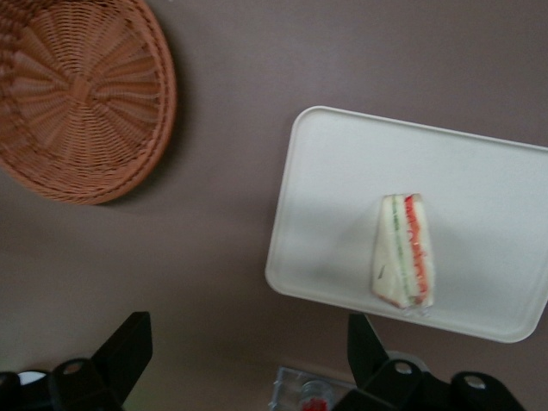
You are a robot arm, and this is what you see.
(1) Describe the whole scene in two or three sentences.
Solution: A white tray with a sandwich on it sits on the right side of a plain brownish-grey surface, and a brown woven basket is at the upper left. Two black gripper fingers reach in from the bottom edge, with part of a clear plastic object visible between them.
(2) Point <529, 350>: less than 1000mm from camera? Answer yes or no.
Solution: yes
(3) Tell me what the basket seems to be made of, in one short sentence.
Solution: The basket seems to be made of woven wicker.
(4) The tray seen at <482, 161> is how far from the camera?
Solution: around 417mm
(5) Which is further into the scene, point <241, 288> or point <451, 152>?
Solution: point <241, 288>
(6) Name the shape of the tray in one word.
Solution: Rectangular
